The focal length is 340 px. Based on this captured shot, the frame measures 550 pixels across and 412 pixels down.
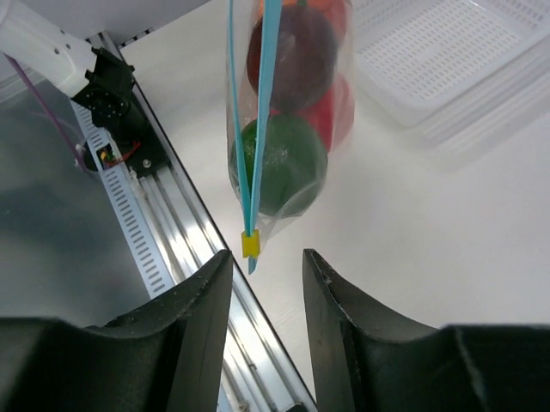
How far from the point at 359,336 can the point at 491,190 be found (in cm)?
50.3

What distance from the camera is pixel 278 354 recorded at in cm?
43.0

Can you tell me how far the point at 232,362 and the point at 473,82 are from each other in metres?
0.536

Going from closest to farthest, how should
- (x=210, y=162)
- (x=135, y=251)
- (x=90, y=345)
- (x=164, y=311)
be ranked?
(x=90, y=345) → (x=164, y=311) → (x=135, y=251) → (x=210, y=162)

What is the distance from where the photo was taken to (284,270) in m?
0.470

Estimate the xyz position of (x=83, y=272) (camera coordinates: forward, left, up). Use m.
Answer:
(0.513, 0.294, -0.098)

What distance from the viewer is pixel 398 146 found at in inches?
20.42

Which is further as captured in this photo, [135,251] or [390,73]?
[390,73]

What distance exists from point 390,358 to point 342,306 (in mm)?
39

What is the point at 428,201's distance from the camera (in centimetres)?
47.8

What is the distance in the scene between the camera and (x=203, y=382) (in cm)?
8.7

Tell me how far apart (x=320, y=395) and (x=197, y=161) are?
1.660 feet

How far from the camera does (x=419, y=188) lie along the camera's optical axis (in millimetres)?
487

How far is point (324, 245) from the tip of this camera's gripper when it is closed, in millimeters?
337

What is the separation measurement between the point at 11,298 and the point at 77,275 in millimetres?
110

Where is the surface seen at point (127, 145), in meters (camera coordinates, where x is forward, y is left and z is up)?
(0.579, 0.255, 0.110)

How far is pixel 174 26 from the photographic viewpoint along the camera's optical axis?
0.704 meters

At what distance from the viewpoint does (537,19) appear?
0.538 metres

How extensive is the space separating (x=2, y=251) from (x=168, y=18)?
0.600 meters

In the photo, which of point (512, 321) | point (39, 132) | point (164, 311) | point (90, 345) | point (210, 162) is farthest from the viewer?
point (39, 132)

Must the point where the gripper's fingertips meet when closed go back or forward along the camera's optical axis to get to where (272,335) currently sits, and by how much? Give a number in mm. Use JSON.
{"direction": "forward", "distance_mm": 291}

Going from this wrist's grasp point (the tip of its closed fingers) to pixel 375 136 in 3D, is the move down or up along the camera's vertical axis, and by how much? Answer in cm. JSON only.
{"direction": "up", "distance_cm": 13.4}

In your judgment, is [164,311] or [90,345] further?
[164,311]

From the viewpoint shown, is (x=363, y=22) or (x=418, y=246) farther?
(x=363, y=22)

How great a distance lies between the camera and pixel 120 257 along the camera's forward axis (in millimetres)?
513

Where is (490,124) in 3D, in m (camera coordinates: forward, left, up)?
(0.510, -0.330, 0.130)

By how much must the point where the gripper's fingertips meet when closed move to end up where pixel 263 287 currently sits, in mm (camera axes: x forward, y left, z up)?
(316, 12, -89)
